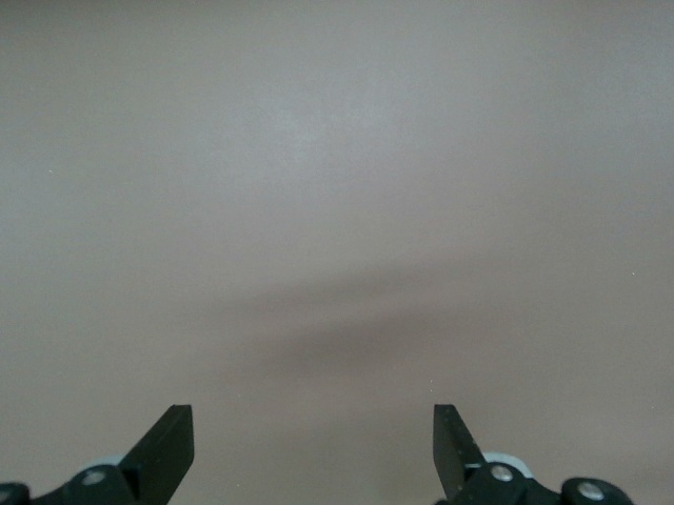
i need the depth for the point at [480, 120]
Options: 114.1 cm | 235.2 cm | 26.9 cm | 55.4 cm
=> 55.4 cm
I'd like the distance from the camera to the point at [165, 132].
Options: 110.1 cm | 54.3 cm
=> 54.3 cm
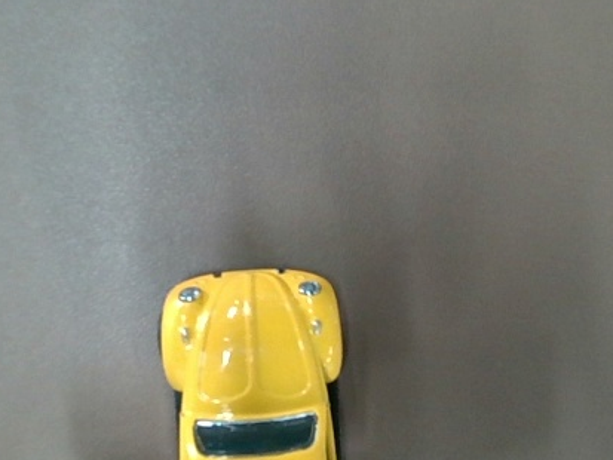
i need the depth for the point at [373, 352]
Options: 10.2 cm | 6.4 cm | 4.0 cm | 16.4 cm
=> 16.4 cm
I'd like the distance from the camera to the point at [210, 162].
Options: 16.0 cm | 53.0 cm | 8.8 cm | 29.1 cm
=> 16.0 cm
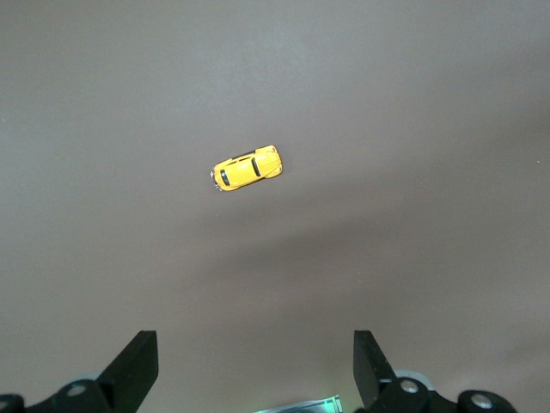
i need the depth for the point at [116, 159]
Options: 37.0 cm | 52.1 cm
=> 52.1 cm
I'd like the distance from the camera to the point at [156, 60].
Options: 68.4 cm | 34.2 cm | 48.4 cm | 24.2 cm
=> 48.4 cm
